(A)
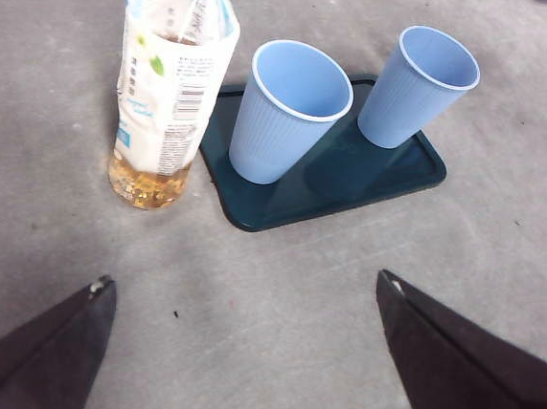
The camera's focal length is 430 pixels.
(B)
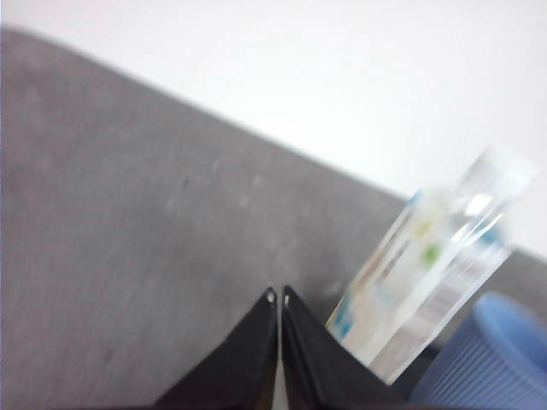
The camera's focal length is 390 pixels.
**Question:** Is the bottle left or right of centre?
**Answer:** right

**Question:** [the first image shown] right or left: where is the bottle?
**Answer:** left

